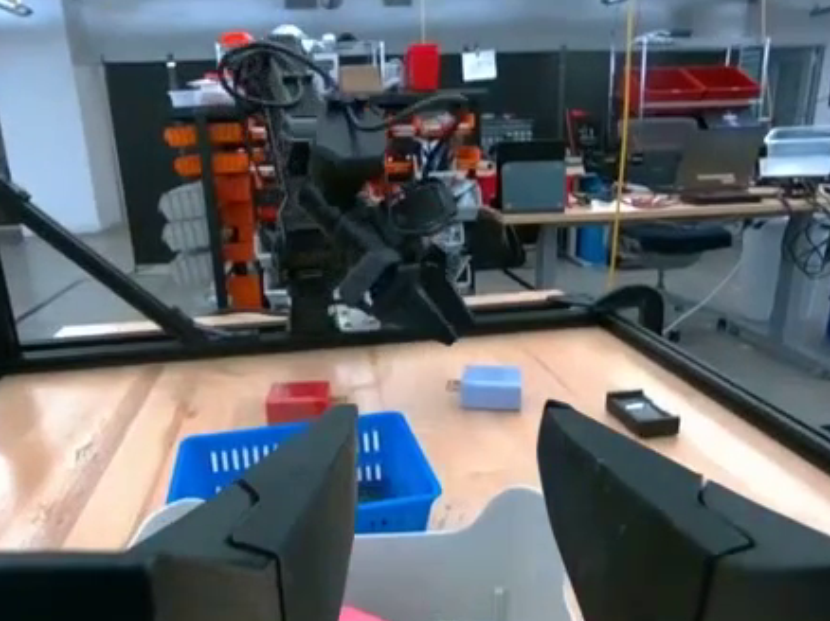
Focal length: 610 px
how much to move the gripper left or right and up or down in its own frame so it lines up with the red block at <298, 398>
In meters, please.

0.089 m to the left / 0.191 m down.

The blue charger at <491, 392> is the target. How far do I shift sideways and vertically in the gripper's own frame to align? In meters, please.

0.082 m to the right / 0.194 m down.

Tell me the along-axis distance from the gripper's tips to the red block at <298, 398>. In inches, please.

14.9 in.

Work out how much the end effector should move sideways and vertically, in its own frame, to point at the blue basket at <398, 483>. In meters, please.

0.003 m to the left / 0.187 m down.

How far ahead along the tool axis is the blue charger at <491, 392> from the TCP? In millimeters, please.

394 mm.

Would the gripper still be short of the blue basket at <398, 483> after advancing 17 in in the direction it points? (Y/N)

N.

